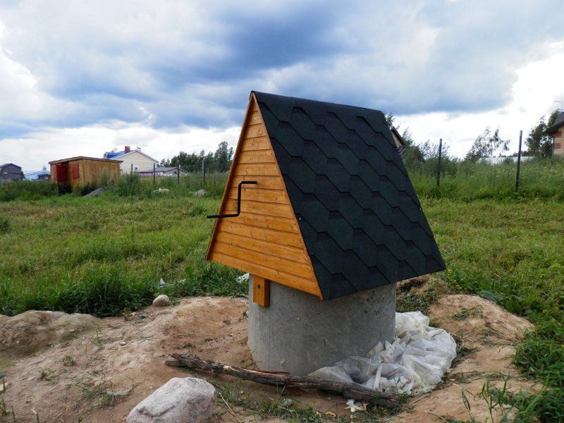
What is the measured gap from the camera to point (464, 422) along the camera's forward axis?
7.83 feet

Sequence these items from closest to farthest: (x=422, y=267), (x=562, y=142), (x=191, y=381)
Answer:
(x=191, y=381), (x=422, y=267), (x=562, y=142)

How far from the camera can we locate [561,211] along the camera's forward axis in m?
8.96

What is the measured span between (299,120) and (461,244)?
4.76 meters

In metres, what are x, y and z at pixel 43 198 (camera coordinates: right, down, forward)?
(-10.47, -0.57, 17.53)

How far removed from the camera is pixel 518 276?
5312mm

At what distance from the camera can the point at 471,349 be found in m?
3.78

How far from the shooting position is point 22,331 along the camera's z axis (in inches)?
165

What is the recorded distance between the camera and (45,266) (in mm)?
6562

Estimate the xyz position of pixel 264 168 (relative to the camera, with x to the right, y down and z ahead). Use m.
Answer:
(-0.15, -0.34, 3.23)

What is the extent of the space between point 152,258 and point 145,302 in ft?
5.96

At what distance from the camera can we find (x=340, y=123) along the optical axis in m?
3.65

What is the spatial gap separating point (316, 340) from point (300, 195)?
4.14 feet

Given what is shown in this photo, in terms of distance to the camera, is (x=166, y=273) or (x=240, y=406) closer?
(x=240, y=406)

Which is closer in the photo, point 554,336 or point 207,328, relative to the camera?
point 554,336

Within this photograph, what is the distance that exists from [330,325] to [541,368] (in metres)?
1.61

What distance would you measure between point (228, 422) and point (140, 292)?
10.6 feet

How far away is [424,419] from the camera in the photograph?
8.68 feet

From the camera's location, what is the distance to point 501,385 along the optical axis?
112 inches

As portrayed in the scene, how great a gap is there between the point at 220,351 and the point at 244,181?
6.45ft

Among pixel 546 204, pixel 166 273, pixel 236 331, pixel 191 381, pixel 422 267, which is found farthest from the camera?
pixel 546 204

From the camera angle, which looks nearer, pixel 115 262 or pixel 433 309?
pixel 433 309

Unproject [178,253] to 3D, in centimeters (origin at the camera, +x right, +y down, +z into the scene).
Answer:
(-190, 77, 731)
